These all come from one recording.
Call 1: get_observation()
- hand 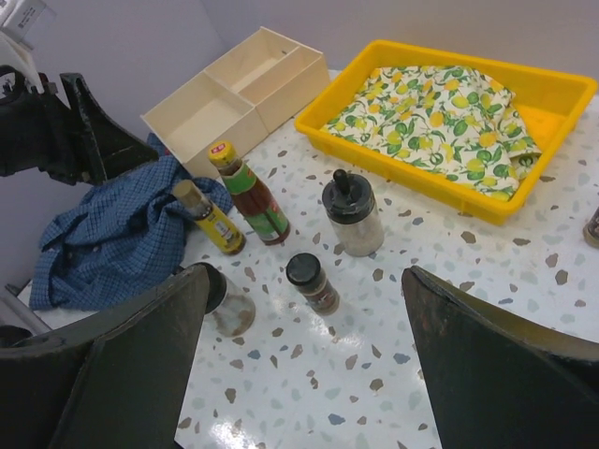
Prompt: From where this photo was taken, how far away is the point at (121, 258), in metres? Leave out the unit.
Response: 0.582

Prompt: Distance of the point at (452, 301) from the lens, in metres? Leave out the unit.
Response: 0.102

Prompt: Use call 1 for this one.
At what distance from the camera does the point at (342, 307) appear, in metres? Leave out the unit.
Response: 0.489

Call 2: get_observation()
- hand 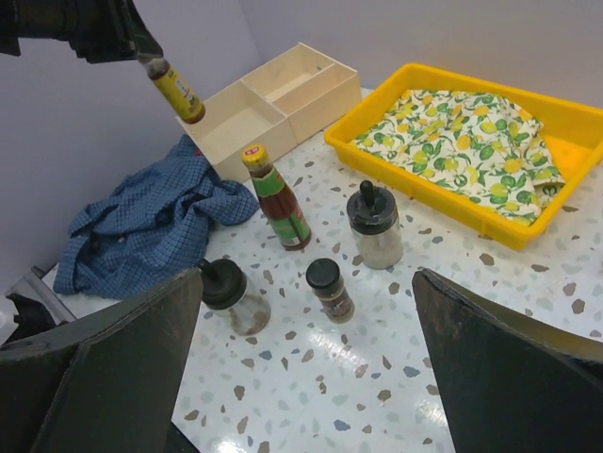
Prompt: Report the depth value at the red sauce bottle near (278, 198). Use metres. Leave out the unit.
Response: 0.505

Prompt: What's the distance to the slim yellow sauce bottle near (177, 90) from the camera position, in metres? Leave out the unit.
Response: 0.556

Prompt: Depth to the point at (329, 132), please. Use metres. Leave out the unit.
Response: 0.648

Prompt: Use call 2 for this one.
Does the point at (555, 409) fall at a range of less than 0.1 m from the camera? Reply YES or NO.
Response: YES

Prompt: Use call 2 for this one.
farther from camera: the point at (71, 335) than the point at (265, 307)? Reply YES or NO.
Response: NO

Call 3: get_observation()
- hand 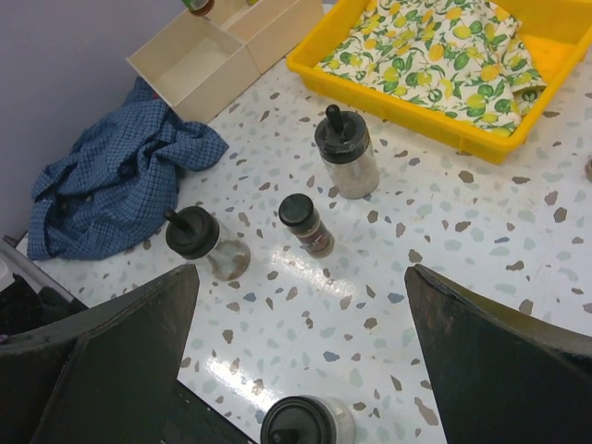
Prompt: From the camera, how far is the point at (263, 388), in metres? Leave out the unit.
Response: 0.435

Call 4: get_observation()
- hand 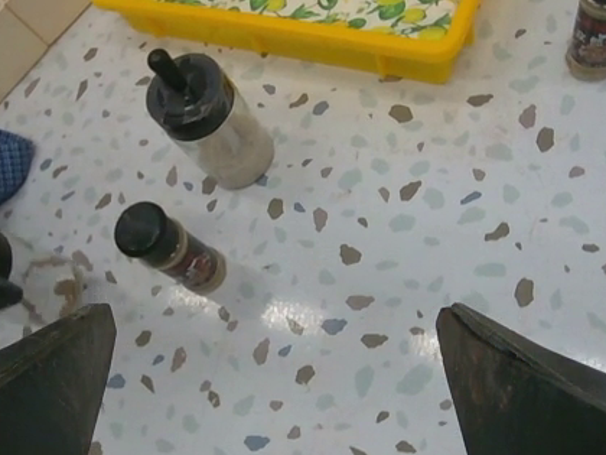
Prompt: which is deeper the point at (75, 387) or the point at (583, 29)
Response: point at (583, 29)

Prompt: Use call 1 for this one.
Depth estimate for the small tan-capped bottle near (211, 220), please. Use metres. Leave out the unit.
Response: 0.517

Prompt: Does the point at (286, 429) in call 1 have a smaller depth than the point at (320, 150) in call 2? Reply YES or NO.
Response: YES

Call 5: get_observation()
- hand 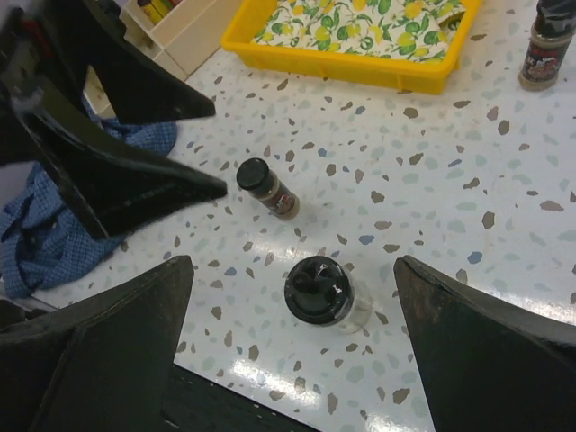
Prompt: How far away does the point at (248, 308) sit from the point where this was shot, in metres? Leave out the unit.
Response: 0.460

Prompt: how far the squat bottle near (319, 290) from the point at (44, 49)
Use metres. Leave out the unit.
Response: 0.255

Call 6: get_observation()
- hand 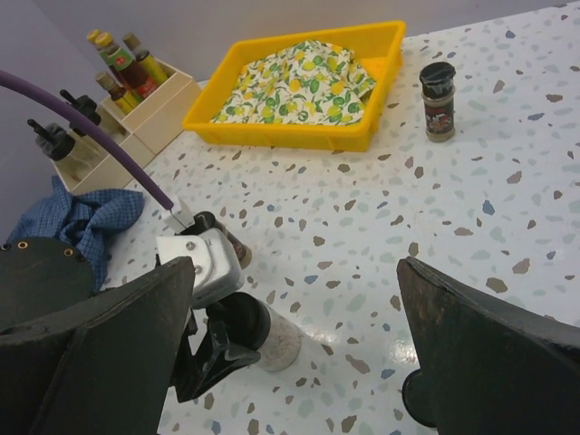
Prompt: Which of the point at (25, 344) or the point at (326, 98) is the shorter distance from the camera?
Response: point at (25, 344)

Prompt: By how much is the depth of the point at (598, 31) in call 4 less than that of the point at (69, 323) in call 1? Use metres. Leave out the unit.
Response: 0.225

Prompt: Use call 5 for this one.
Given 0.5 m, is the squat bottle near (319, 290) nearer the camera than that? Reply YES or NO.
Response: YES

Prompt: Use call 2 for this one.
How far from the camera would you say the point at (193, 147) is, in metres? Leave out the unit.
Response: 0.786

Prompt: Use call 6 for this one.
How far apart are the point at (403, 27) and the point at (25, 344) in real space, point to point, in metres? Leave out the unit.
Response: 0.652

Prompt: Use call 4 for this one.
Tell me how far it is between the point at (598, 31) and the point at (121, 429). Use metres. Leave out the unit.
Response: 0.458

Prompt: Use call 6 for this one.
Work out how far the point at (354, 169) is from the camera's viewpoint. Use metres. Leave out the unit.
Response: 0.541

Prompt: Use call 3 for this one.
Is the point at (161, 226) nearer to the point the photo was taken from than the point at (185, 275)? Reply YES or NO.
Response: NO

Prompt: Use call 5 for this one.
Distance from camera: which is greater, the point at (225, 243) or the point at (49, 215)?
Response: point at (49, 215)

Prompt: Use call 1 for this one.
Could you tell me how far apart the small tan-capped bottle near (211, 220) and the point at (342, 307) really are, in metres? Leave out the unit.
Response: 0.217

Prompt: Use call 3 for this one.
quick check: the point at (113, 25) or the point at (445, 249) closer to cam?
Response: point at (445, 249)

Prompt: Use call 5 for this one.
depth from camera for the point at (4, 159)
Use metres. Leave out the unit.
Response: 0.207

